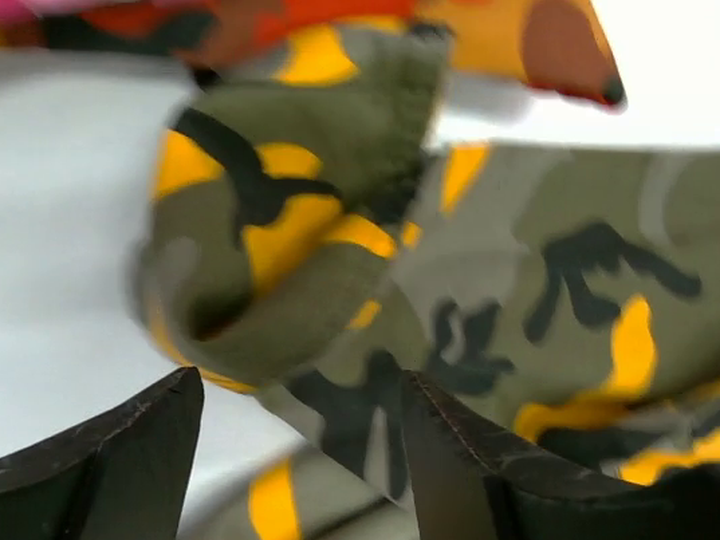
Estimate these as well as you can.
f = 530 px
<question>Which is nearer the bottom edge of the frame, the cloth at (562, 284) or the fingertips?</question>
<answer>The fingertips</answer>
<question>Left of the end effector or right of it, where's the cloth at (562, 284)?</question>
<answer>Right</answer>
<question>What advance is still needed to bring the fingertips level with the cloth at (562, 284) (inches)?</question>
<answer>3.3 inches</answer>
